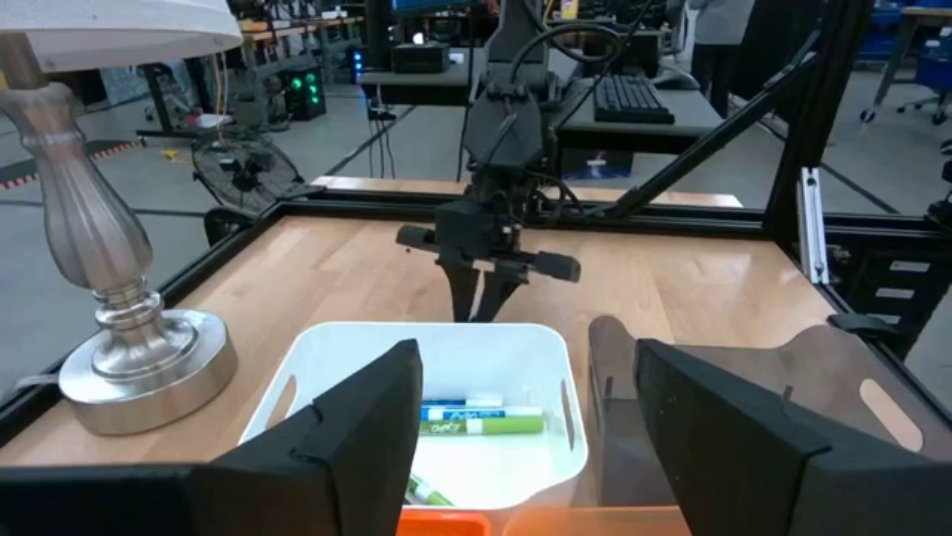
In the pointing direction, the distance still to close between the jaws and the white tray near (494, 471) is 17.5 cm.
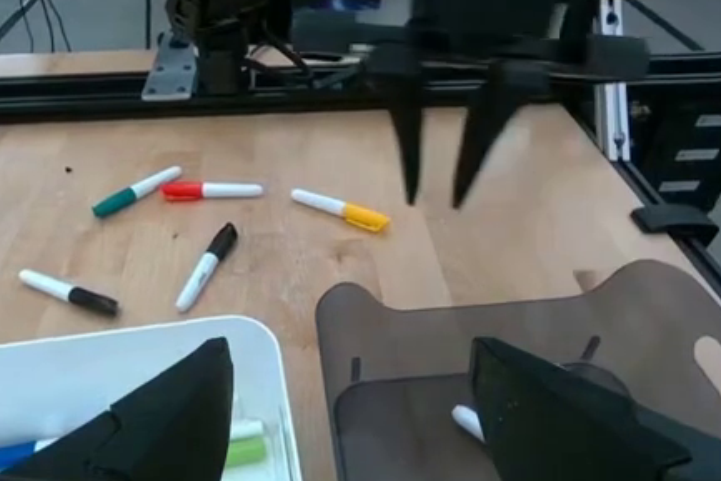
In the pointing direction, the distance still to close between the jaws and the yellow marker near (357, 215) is 31.8 cm.
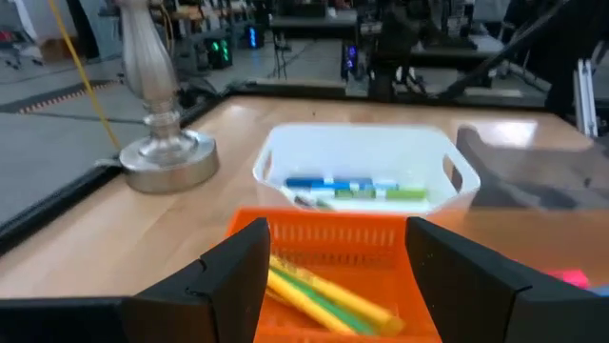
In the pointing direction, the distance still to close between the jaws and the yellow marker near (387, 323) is 6.8 cm.
